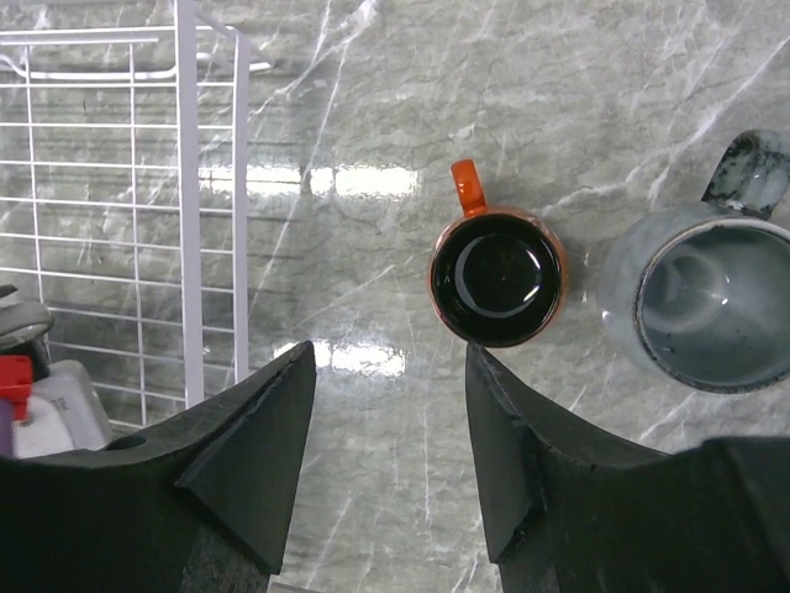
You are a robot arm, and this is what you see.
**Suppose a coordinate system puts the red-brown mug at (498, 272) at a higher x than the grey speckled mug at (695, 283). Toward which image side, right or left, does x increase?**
Left

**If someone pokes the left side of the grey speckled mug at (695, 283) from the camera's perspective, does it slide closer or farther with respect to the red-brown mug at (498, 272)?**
Farther

